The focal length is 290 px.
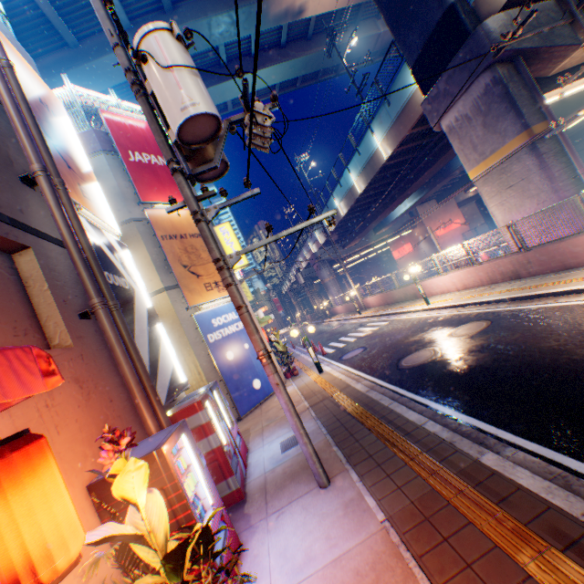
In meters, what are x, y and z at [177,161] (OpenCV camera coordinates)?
(-2.05, -2.35, 5.23)

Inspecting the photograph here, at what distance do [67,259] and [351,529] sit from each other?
6.13 meters

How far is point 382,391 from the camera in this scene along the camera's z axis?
797cm

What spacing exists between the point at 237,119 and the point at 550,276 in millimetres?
11435

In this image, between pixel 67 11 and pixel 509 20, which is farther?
pixel 67 11

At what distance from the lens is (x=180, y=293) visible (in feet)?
37.7

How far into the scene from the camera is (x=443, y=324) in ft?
37.9

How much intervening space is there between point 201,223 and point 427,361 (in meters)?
7.34

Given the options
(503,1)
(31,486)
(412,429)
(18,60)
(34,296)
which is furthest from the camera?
(503,1)

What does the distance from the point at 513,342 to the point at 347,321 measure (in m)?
20.6

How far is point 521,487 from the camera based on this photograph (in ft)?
10.5

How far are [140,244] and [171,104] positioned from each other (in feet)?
25.9

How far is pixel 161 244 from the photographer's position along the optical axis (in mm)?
11516

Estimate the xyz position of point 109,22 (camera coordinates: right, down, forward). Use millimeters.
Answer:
(-3370, -4992, 5406)

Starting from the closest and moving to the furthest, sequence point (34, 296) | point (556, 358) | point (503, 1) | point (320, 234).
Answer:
1. point (34, 296)
2. point (556, 358)
3. point (503, 1)
4. point (320, 234)

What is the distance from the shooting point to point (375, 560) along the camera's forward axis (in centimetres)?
318

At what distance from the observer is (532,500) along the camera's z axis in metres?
3.01

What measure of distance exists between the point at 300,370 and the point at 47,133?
41.4ft

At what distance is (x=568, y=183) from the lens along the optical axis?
1074cm

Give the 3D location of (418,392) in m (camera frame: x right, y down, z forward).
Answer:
(3.02, 2.41, 6.98)

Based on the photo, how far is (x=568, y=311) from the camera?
24.2 feet

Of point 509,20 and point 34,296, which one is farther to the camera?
point 509,20

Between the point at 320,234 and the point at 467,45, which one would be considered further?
the point at 320,234
